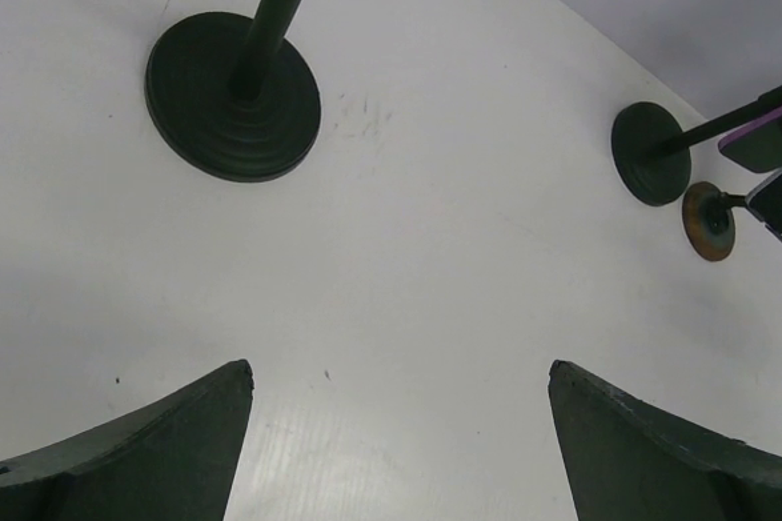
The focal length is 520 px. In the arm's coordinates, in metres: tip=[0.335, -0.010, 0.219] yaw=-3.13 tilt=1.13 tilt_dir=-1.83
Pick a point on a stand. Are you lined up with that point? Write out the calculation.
Stand: at (232, 93)
Going straight down, the gripper lands at: (240, 387)
Offset right in the image: about -0.020 m
Offset up in the image: about 0.184 m
Image right, in the arm's axes = (cos(yaw), sin(yaw)) = (cos(-3.13), sin(-3.13)) = (-1.000, -0.012)
Image up, in the arm's axes = (-sin(yaw), cos(yaw)) = (0.012, -1.000)
Move = offset right * image right + offset up * image up = -0.020 * (-1.000, -0.012) + 0.184 * (0.012, -1.000) = (0.022, -0.184) m
New position = tip + move = (0.335, -0.010) + (0.022, -0.184) = (0.357, -0.194) m
Distance to move = sqrt(0.022^2 + (-0.184)^2) = 0.185 m
Lined up (within 0.02 m)? 0.185 >= 0.02, so no
